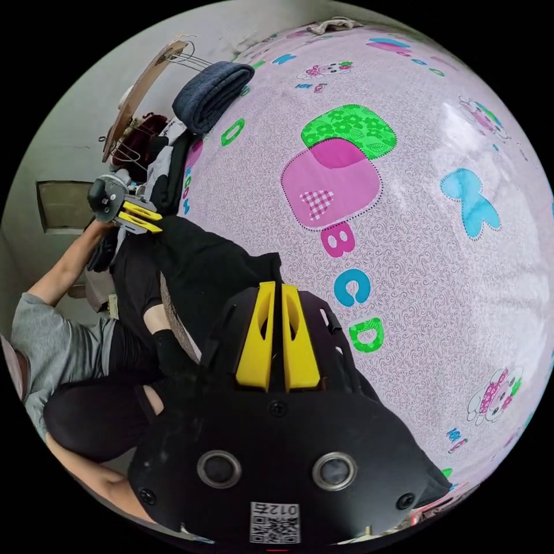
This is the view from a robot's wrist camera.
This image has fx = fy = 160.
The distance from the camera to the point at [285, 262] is 70 cm.
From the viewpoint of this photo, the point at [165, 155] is 110 cm away.
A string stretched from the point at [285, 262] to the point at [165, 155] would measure 174 cm.
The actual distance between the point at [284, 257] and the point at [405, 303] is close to 51 cm.
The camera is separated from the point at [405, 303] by 45 cm.
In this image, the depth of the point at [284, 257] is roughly 70 cm.
